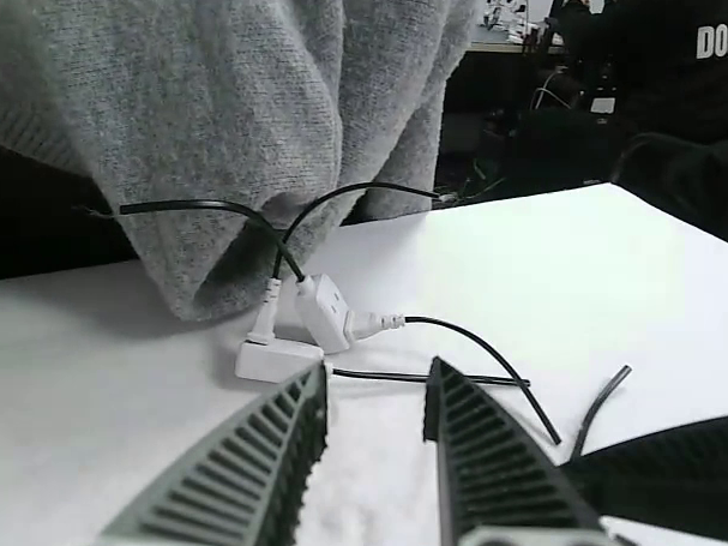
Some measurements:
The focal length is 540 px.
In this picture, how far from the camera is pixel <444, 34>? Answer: 379 mm
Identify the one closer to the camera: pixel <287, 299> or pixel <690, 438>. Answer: pixel <690, 438>
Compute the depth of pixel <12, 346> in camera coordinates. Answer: 292 mm
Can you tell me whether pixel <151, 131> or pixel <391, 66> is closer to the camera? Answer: pixel <151, 131>
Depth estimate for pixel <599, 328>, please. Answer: 369 mm
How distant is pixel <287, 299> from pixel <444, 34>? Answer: 214 mm
